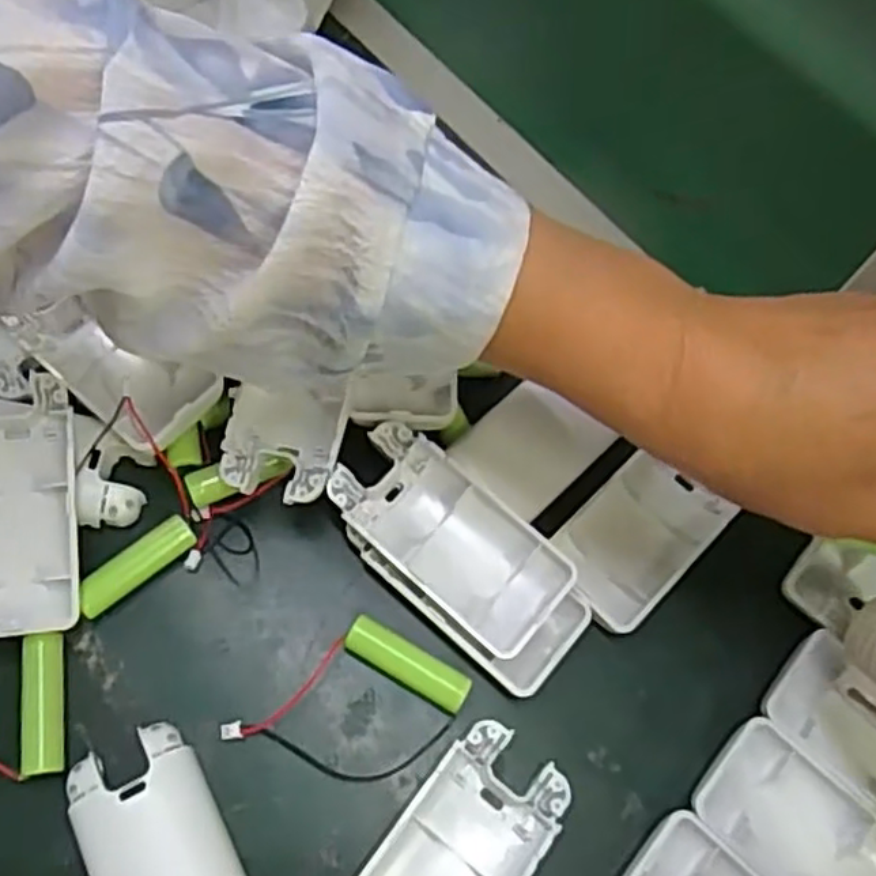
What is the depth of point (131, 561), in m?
0.335
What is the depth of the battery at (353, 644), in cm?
32.1
